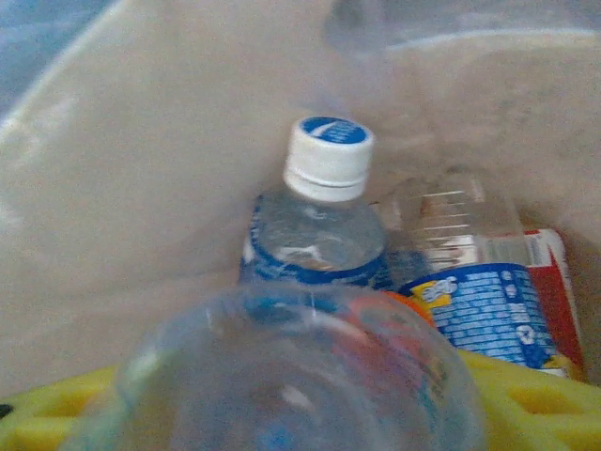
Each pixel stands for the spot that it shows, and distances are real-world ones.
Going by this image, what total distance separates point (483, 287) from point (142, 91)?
13.1cm

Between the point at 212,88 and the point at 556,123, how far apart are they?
0.127 m

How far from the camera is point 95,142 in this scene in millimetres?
90

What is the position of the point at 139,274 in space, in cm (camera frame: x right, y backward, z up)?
(-5.8, -13.1, -1.6)

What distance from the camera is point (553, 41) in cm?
10.6

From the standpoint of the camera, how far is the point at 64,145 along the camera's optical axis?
0.280 ft

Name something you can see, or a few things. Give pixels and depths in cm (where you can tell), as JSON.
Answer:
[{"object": "clear bottle", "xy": [290, 376]}, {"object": "blue label", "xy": [324, 276], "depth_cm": 13.4}]

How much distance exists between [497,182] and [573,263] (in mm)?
72

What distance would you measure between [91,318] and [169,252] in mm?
34

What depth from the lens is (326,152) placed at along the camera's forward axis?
0.128 metres

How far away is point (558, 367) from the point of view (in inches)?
5.10

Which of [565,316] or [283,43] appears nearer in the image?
[283,43]

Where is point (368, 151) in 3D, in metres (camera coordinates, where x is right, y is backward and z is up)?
(0.024, -0.130, 0.027)

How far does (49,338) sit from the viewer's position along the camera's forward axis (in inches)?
4.18

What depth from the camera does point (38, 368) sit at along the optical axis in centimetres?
10.4

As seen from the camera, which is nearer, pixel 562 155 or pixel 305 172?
pixel 305 172

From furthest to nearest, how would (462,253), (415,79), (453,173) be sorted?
(453,173)
(462,253)
(415,79)

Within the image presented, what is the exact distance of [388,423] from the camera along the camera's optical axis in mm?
73
